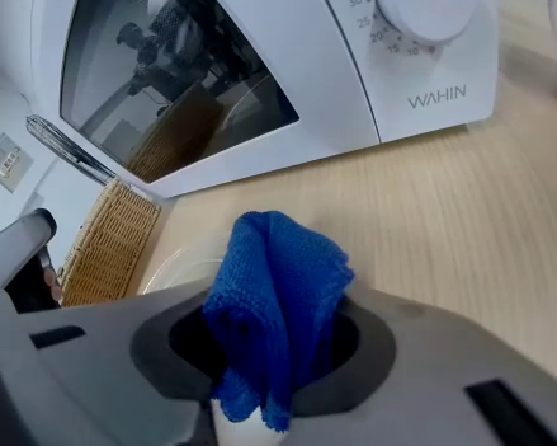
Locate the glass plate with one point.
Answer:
[169,267]

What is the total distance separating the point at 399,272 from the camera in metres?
0.102

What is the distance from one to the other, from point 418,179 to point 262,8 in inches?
5.36

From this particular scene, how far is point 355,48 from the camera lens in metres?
0.065

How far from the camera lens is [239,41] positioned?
72 millimetres

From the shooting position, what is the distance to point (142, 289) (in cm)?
23.7

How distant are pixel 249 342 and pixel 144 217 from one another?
0.320m

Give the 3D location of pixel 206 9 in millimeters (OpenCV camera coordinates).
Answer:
(-36, -105, 56)

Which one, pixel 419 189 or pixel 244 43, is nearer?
pixel 244 43

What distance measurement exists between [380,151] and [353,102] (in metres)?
0.058

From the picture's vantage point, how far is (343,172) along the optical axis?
148 millimetres

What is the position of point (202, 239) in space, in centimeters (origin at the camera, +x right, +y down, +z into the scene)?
(-8.5, 2.0, 21.0)

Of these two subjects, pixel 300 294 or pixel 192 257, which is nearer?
pixel 300 294

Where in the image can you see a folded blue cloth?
(283,277)

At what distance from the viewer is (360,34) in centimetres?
5.8

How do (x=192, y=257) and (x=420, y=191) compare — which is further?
(x=192, y=257)

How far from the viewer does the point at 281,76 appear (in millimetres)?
89

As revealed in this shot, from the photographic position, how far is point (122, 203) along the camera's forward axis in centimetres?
26.4

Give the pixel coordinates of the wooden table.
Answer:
(491,206)

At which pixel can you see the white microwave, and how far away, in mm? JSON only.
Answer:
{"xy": [275, 29], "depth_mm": 63}

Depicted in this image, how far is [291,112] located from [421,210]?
0.104 meters
